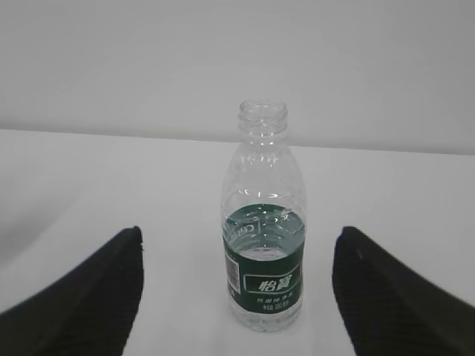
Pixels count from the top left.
### Advance the TCP 40 mm along its approach direction: would it remain short of the bottle?
(A) Yes (B) No
(A) Yes

### Relative to the hand, does the bottle fall on the left or right?
(A) left (B) right
(B) right

